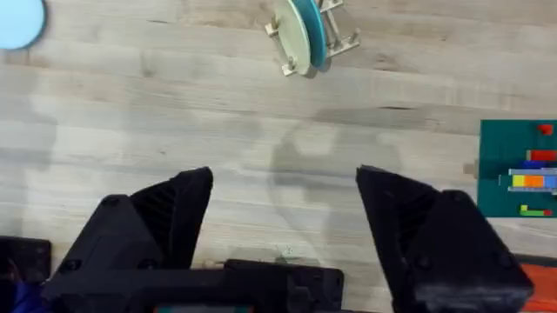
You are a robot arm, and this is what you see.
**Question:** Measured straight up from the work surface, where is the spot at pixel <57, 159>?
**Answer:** 0.0 cm

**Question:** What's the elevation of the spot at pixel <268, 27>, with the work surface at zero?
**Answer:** 1.5 cm

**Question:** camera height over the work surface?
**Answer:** 52.2 cm

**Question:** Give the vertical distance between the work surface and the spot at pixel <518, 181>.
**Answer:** 7.0 cm

